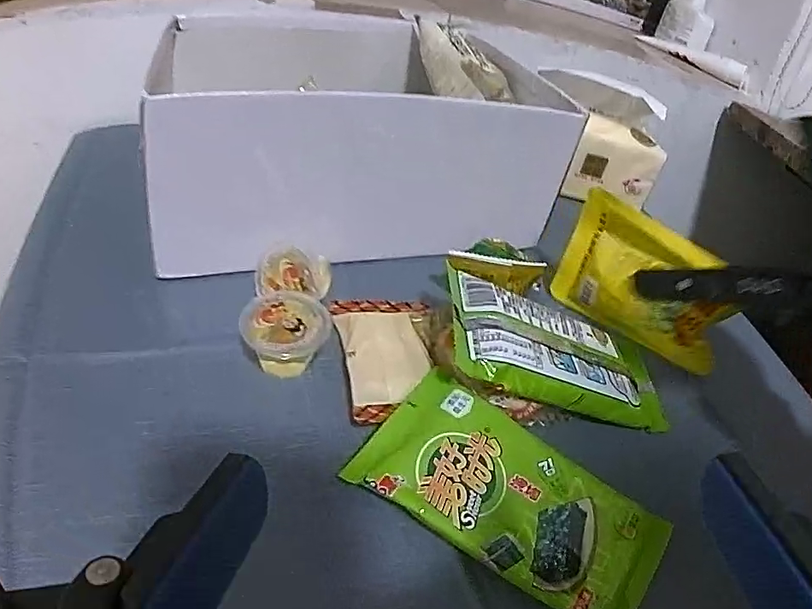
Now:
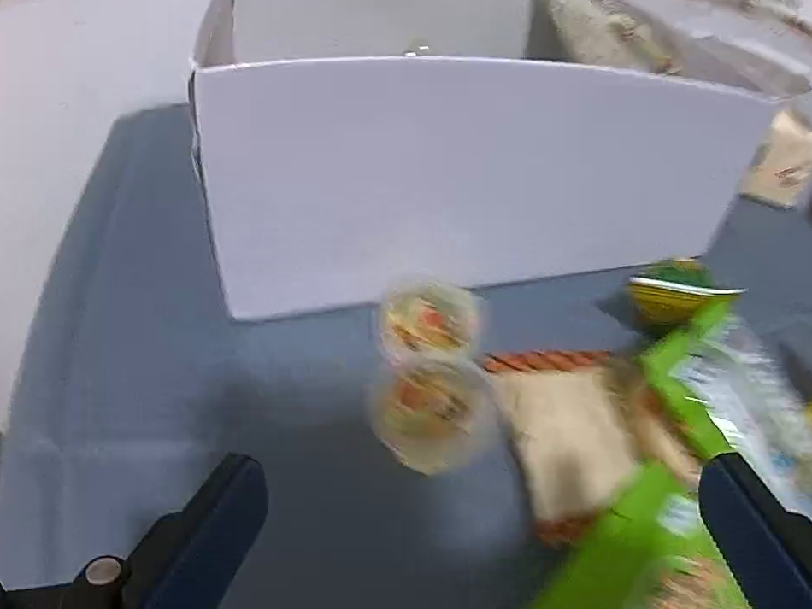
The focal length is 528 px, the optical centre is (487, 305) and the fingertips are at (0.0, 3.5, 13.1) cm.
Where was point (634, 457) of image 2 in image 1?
[428, 367]
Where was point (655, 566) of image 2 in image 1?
[437, 438]
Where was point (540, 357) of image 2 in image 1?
[371, 304]
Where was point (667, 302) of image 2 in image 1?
[477, 270]
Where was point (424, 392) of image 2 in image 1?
[277, 313]
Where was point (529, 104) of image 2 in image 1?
[386, 127]
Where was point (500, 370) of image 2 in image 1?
[340, 311]
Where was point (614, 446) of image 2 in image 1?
[415, 360]
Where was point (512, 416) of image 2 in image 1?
[344, 340]
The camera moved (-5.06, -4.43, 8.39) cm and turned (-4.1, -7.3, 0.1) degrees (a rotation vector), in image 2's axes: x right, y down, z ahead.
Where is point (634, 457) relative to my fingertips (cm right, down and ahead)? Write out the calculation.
In image 1: (428, 367)
Lens distortion: small
Without the rotation = (428, 367) rotated by (4.1, 7.3, -0.1) degrees = (496, 329)
Parallax in x = 496 - 634 = -138 px
Pixels from centre = 496 - 487 = 9 px
Depth = (focal length × move right - pixels from centre × move ahead) / parallax = (528 × (-5.06) - 9 × 8.39) / (-138) = (-2671.68 - 75.51) / (-138) = -2747.19 / (-138) = 19.9 cm
Right of the camera ≈ 5.9 cm
Down from the camera ≈ 6.1 cm
Offset = (right, down, depth) - fingertips = (5.9, 6.1, 19.9) - (0.0, 3.5, 13.1) = (5.9, 2.6, 6.8) cm
Between the fingers? no
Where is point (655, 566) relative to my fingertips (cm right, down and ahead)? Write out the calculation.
In image 1: (437, 438)
Lens distortion: too large to triangulate
Depth by eye ≈ 15.9 cm
Right of the camera ≈ 5.8 cm
Down from the camera ≈ 9.0 cm
Offset = (right, down, depth) - fingertips = (5.8, 9.0, 15.9) - (0.0, 3.5, 13.1) = (5.8, 5.5, 2.8) cm
Between the fingers? no
